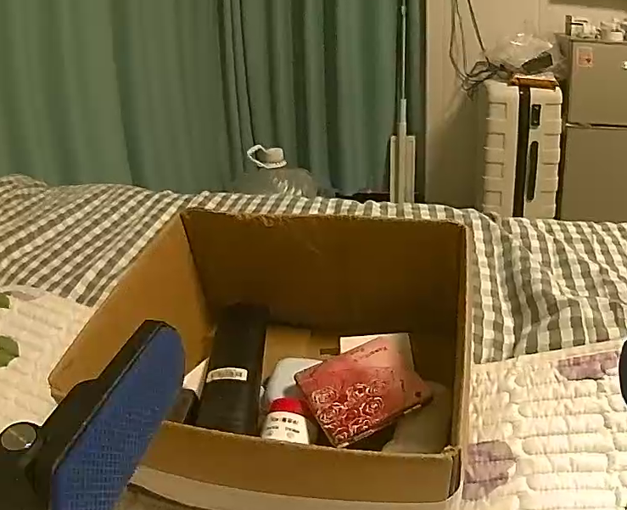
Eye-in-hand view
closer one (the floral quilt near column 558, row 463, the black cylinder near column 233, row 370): The floral quilt.
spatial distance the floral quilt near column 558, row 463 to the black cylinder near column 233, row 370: 0.22 metres.
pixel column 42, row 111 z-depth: 1.30 metres.
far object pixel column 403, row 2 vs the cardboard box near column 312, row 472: Pixel column 403, row 2.
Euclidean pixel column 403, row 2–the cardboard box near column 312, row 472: 2.14 metres.
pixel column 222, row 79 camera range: 2.29 metres.
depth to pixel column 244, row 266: 0.41 metres.
